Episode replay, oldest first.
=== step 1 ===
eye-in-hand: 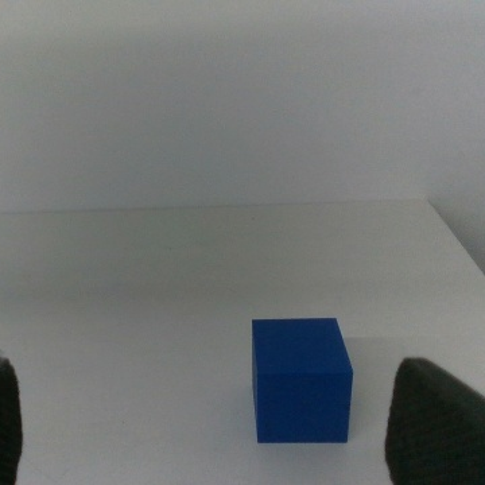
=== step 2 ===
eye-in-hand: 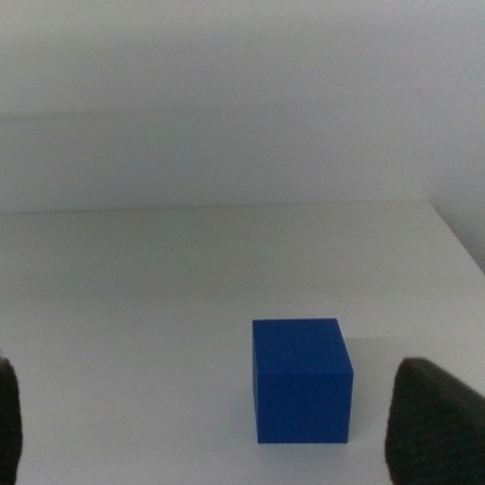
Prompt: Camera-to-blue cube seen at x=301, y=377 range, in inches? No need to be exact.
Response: 13 inches

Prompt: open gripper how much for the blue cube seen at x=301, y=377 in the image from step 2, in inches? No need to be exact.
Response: 2 inches

